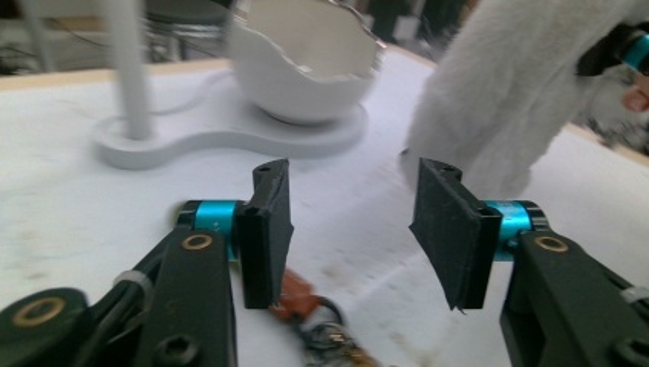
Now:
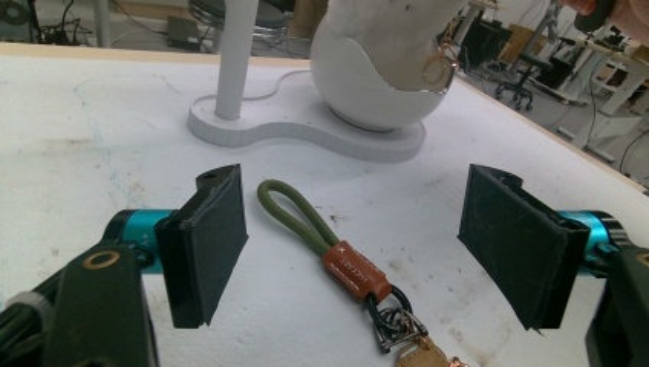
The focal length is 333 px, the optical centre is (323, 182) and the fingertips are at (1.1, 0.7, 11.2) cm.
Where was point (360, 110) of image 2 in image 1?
[286, 107]
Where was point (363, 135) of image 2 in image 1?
[297, 132]
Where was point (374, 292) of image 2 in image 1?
[298, 311]
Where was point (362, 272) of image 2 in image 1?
[285, 290]
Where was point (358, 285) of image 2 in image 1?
[283, 304]
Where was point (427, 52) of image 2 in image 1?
[352, 33]
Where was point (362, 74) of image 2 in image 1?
[278, 68]
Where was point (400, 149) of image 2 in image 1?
[337, 141]
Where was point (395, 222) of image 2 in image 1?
[333, 223]
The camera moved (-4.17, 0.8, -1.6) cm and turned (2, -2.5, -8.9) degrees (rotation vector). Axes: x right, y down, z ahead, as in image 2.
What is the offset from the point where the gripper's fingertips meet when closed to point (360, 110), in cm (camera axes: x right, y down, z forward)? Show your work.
Match in image 1: (286, 107)
Lens distortion: small
Corrected for the turn = (286, 107) rotated by (-2, 2.5, 8.9) degrees = (312, 116)
Parallax in x = 312 − 360 = -48 px
Pixels from centre = 312 − 323 = -11 px
Depth = (focal length × move right − pixels from centre × move ahead) / parallax = (333 × (-4.17) − (-11) × (-1.6)) / (-48) = (-1388.61 − 17.6) / (-48) = -1406.21 / (-48) = 29.3 cm
Right of the camera = (x − centre x) × depth / focal length = (360 − 323) × 29.3 / 333 = 3.3 cm
Down from the camera = (y − centre y) × depth / focal length = (110 − 182) × 29.3 / 333 = -6.3 cm
Offset = (right, down, depth) − fingertips = (3.3, -6.3, 29.3) − (1.1, 0.7, 11.2) = (2.2, -7.0, 18.1) cm
If I closed now, would that point be between the fingertips? no
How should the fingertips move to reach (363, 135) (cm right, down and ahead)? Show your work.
Match in image 1: (297, 132)
Lens distortion: small
Corrected for the turn = (297, 132) rotated by (-2, 2.5, 8.9) degrees = (319, 142)
Parallax in x = 319 − 363 = -44 px
Pixels from centre = 319 − 323 = -4 px
Depth = (focal length × move right − pixels from centre × move ahead) / parallax = (333 × (-4.17) − (-4) × (-1.6)) / (-44) = (-1388.61 − 6.4) / (-44) = -1395.01 / (-44) = 31.7 cm
Right of the camera = (x − centre x) × depth / focal length = (363 − 323) × 31.7 / 333 = 3.8 cm
Down from the camera = (y − centre y) × depth / focal length = (135 − 182) × 31.7 / 333 = -4.5 cm
Offset = (right, down, depth) − fingertips = (3.8, -4.5, 31.7) − (1.1, 0.7, 11.2) = (2.7, -5.2, 20.5) cm
If I closed now, would that point be between the fingertips? no
